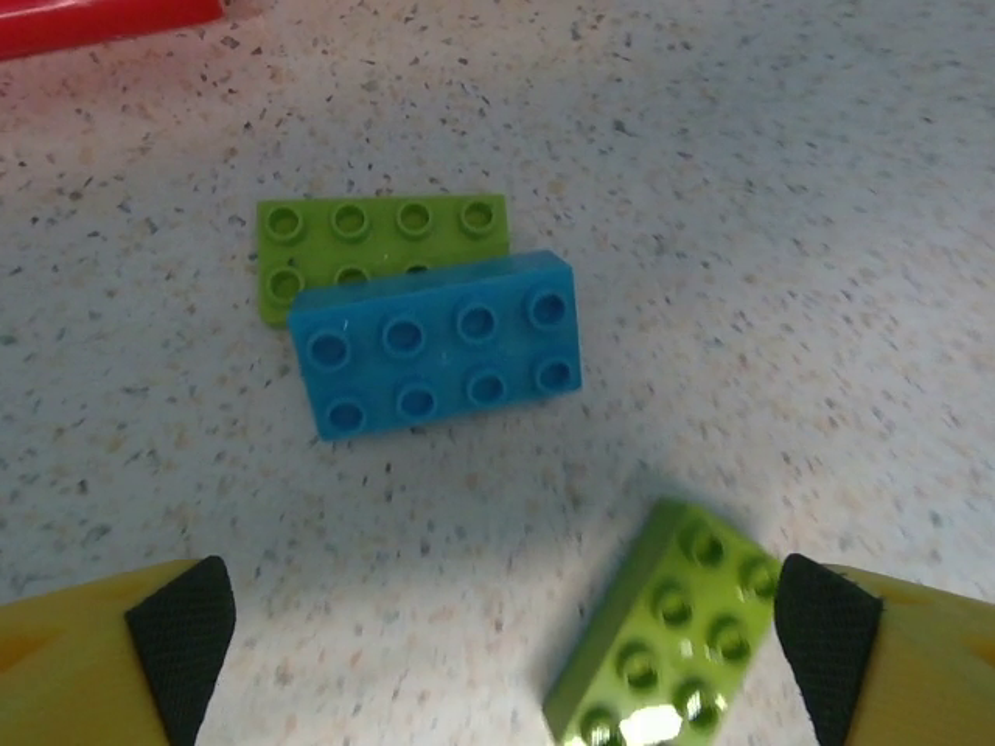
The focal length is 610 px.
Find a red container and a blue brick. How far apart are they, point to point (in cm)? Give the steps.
Red container: pixel (36, 27), depth ≈ 13.3 cm
Blue brick: pixel (401, 350), depth ≈ 13.2 cm
Offset in the image plane ≈ 10.8 cm
Depth offset = 13.3 − 13.2 = 0.1 cm
Straight-line distance = √(offset in the image plane² + depth offset²) = √(10.8² + 0.1²) = 10.8 cm
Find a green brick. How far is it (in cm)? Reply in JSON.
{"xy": [658, 664], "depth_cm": 13.5}
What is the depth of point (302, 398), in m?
0.156
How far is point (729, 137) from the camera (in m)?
0.178
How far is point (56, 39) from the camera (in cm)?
13.7
